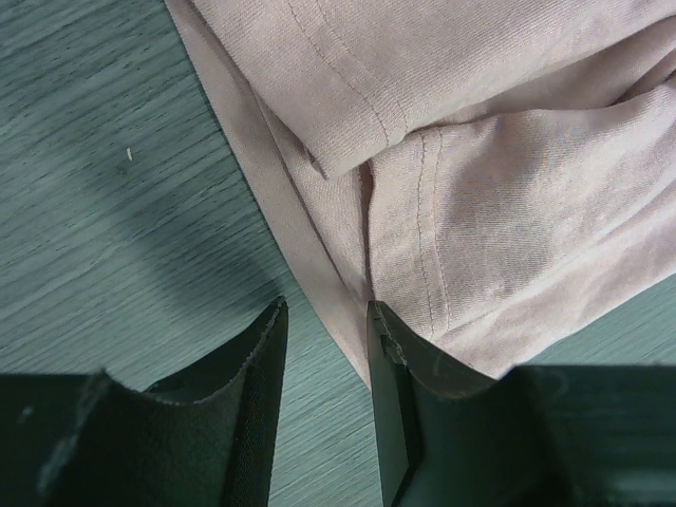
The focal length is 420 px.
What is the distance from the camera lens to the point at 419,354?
93mm

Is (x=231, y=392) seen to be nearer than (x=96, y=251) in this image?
Yes

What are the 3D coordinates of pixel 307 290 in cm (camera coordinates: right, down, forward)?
(-1.1, 1.3, 15.2)

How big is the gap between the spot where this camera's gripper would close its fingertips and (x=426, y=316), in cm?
3.6

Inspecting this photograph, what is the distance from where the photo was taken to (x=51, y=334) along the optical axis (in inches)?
5.07

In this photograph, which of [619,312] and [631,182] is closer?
[631,182]

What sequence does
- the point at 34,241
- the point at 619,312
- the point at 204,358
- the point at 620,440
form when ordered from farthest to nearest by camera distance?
the point at 619,312 → the point at 34,241 → the point at 204,358 → the point at 620,440

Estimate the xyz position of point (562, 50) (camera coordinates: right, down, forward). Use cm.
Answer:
(6.6, -6.1, 12.1)

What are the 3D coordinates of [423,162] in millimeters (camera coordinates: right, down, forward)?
(27, -30, 133)

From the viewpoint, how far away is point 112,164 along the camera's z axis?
0.366 feet

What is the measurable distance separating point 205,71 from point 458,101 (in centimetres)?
6.9

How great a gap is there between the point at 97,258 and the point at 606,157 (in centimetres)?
16.1

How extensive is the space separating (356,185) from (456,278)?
0.05 metres

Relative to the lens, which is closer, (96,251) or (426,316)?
(96,251)

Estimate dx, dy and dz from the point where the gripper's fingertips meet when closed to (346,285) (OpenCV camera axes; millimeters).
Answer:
(6, -7, 6)

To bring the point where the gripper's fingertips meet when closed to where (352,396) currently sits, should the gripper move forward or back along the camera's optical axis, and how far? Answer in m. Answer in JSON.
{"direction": "forward", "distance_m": 0.040}

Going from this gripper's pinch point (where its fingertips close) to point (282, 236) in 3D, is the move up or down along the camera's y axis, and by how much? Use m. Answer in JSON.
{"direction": "up", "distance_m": 0.025}

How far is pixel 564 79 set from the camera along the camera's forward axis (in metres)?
0.13

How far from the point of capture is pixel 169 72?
10.6 cm

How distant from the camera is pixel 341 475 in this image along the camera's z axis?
218 mm

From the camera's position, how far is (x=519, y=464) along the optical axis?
3.7 centimetres

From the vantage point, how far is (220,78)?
0.11 meters

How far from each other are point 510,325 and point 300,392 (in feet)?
0.32

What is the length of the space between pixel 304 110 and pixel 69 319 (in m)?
0.10

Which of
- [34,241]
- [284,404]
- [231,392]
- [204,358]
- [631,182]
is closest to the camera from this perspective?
[231,392]

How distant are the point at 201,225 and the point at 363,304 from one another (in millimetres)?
67

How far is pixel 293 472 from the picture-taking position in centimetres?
20.2
